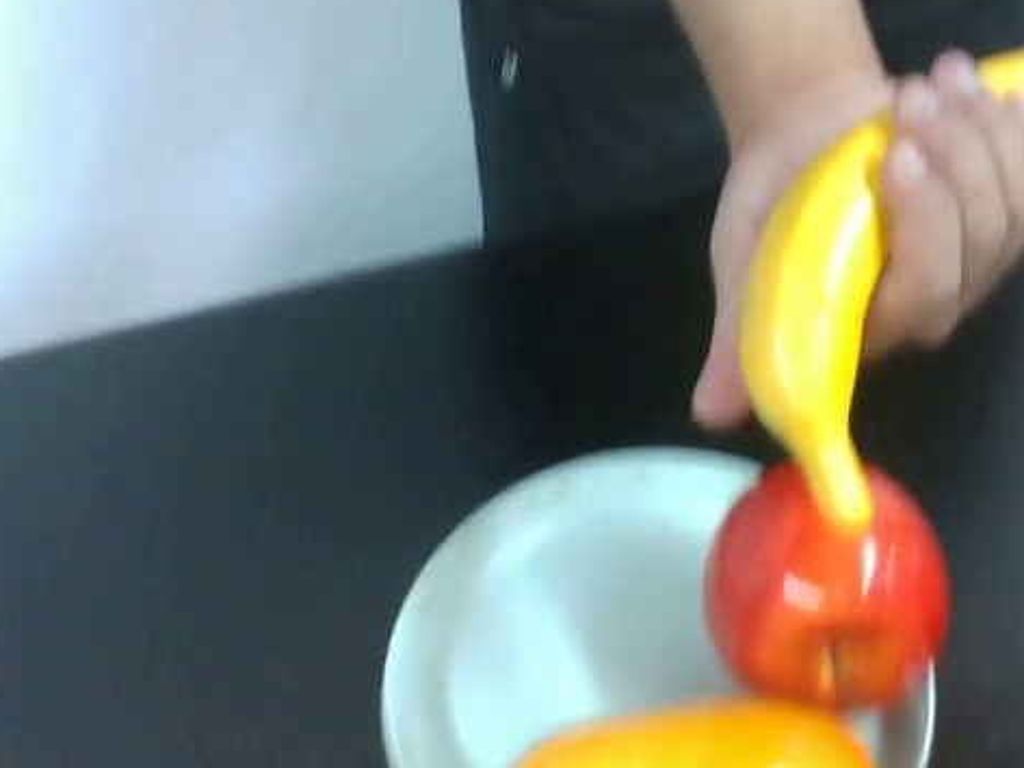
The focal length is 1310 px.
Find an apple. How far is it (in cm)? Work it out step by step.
Position in the image: (825, 615)
Endpoints: (707, 579), (949, 592)
Span in pixels = √((949 - 707)² + (592 - 579)²) = 242 px
True span ≈ 7.9 cm
Distance = focal length · true span / span in pixels = 1310 · 7.9 / 242 = 42.8 cm
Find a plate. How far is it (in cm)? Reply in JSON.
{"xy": [550, 617], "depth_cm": 48.5}
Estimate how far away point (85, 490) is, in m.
0.545
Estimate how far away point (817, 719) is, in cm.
39.8
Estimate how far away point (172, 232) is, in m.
0.923
